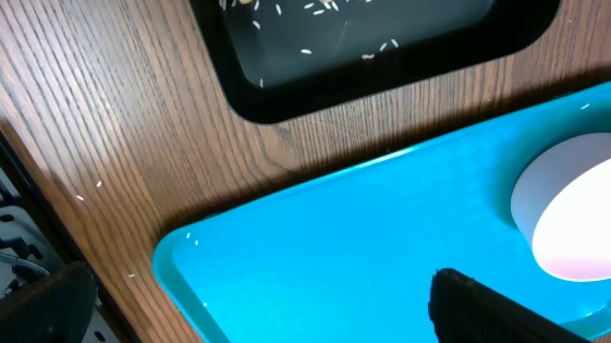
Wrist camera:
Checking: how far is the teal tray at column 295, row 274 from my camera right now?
33.1 centimetres.
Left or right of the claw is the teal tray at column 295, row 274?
Right.
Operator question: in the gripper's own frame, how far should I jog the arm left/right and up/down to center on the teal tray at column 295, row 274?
Right by 3.0 centimetres / down by 17.3 centimetres.
